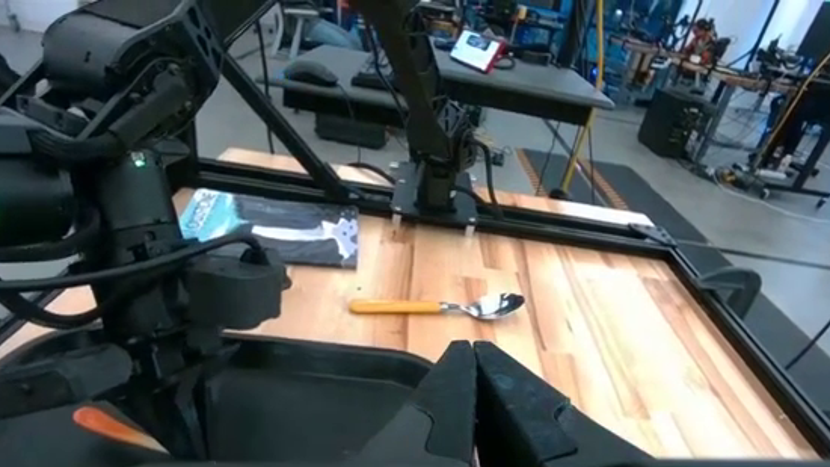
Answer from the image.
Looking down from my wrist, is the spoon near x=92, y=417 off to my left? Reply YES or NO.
YES

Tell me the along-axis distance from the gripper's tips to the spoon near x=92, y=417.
Approximately 7.2 inches.

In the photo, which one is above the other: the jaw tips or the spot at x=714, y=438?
The jaw tips appear above the spot at x=714, y=438 in the photo.

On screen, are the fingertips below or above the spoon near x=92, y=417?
The fingertips appear above the spoon near x=92, y=417 in the photo.

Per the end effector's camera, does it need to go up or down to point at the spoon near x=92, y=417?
The answer is down.

